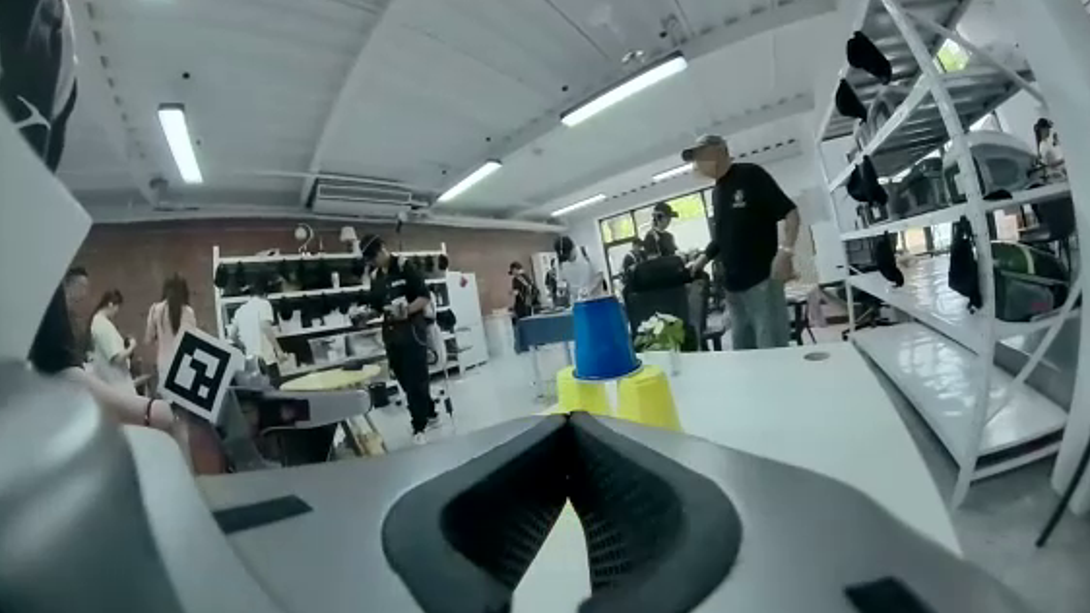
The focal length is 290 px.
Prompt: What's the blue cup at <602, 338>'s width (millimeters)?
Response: approx. 54 millimetres

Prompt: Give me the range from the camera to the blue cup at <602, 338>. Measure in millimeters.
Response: approx. 279 millimetres

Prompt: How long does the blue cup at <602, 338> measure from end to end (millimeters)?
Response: approx. 78 millimetres

